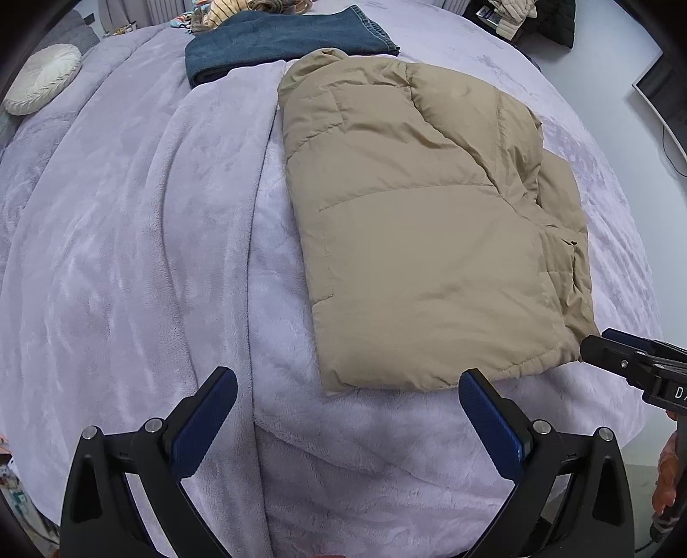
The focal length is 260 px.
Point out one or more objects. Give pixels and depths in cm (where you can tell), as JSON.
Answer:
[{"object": "round white cushion", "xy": [43, 84]}, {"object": "folded dark blue denim garment", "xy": [292, 43]}, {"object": "jacket", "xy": [429, 240], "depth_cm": 14.4}]

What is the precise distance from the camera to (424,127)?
162 mm

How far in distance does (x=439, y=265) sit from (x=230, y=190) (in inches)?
8.67

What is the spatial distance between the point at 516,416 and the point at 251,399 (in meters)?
0.195

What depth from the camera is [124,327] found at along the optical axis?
0.186 m

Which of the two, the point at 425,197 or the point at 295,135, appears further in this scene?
the point at 295,135

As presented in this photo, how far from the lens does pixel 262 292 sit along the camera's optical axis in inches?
9.16

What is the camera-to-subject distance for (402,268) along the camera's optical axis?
0.468ft

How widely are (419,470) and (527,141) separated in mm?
300

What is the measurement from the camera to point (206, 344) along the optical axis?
0.204 metres

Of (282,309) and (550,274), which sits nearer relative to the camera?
(550,274)

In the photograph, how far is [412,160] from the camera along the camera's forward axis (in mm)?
155

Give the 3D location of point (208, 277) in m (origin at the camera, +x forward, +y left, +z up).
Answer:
(0.217, 0.122, 0.014)

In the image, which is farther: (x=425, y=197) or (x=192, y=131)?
(x=192, y=131)

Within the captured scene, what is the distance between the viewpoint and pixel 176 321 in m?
0.199

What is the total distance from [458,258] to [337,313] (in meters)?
0.078

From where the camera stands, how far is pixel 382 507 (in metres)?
0.178

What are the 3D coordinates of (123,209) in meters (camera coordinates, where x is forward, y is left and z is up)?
(0.212, 0.250, 0.096)
